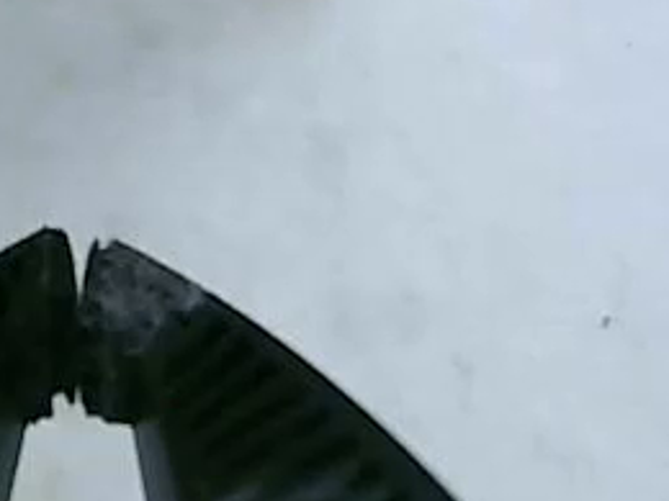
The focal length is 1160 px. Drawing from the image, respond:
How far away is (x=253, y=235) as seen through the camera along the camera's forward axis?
19.5cm

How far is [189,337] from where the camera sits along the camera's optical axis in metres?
0.116

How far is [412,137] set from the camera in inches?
8.52

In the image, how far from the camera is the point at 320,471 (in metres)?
0.101

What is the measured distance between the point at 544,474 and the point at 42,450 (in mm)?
88

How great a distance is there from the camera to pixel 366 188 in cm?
20.8

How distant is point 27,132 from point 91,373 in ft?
0.240

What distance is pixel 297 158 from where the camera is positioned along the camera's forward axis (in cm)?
20.3

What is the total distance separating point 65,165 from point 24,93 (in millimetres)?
14

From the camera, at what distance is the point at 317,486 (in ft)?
0.326

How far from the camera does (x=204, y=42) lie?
0.200 meters

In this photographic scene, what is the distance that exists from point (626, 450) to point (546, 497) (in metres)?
0.020

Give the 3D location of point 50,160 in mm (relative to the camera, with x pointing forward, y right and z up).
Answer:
(181, -45, 14)

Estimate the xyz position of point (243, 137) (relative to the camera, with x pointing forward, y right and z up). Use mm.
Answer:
(199, -16, 19)

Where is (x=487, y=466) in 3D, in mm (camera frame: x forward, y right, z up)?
(205, 25, -36)

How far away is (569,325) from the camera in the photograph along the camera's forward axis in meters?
0.221
